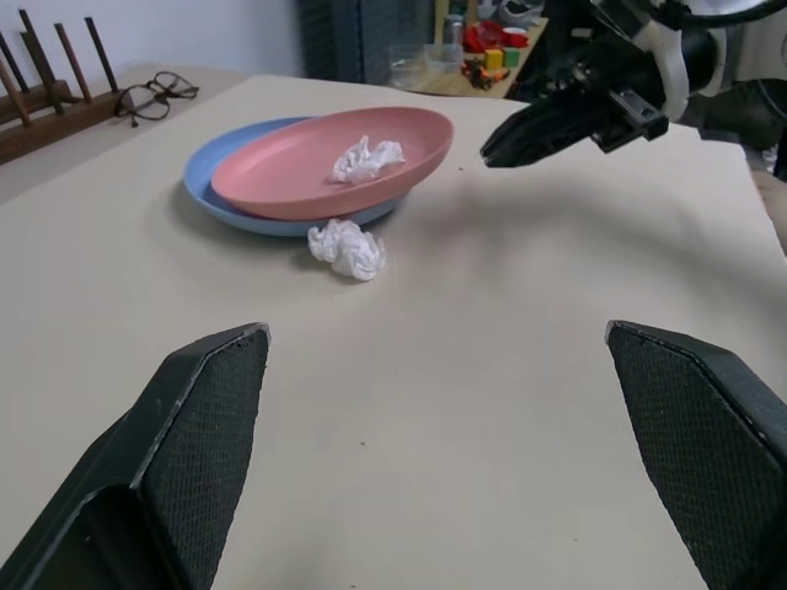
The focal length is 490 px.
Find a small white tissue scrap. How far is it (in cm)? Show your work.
Pixel: (353, 252)
Opposite edges: (313, 227), (379, 269)
Size in the image = √((379 - 313)² + (269 - 227)²) = 78 px
Real size ≈ 5.4 cm
Depth = focal length × real size / size in the image = 490 × 5.4 / 78 = 33.9 cm
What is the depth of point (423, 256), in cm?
34.3
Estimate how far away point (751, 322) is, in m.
0.29
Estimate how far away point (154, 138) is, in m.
0.52
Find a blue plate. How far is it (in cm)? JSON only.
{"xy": [201, 166], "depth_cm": 40.3}
